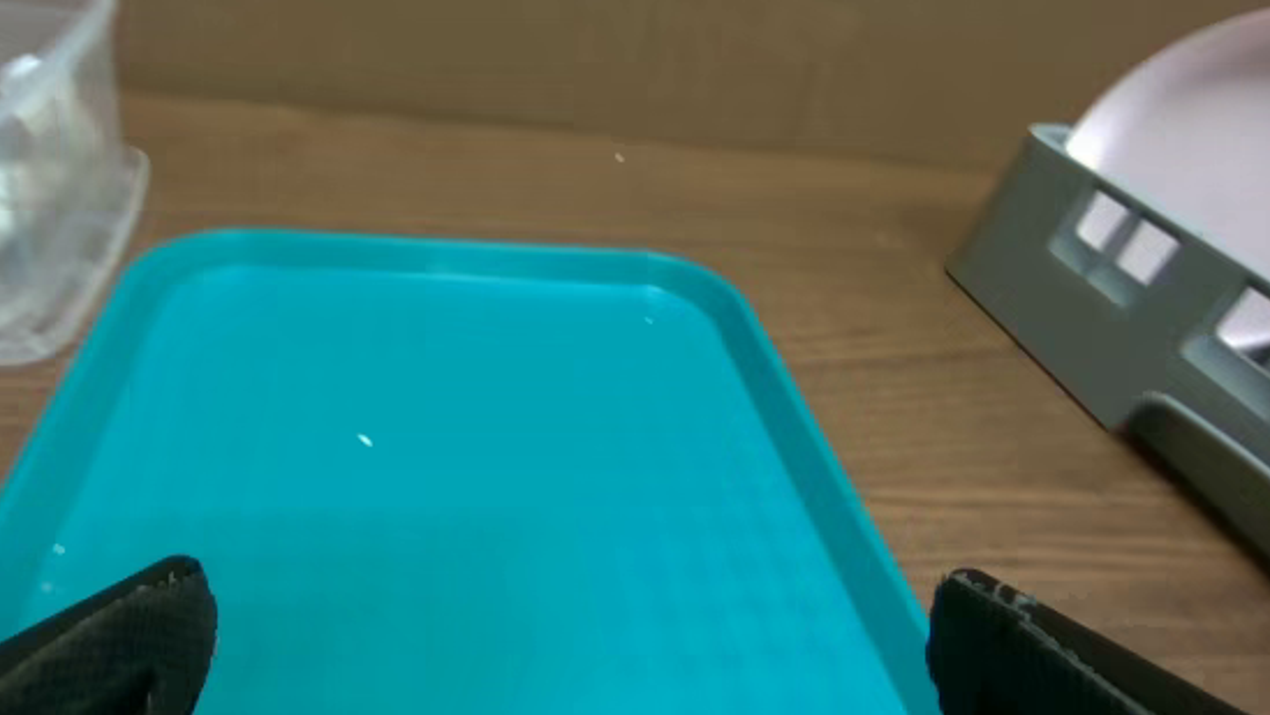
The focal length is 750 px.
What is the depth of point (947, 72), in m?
0.618
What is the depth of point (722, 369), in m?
0.371
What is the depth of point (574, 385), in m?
0.345
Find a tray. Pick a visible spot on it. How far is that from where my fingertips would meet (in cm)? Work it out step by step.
Where the fingertips would meet: at (570, 599), depth ≈ 9.5 cm
Tray: at (473, 450), depth ≈ 30.3 cm
Ahead = object depth - fingertip depth = 30.3 - 9.5 = 20.8 cm
Right of the fingertips ≈ -4.1 cm
Down from the fingertips ≈ 1.3 cm
Total distance = sqrt(ahead^2 + right^2 + down^2) = sqrt(20.8^2 + (-4.1)^2 + 1.3^2) = 21.2 cm
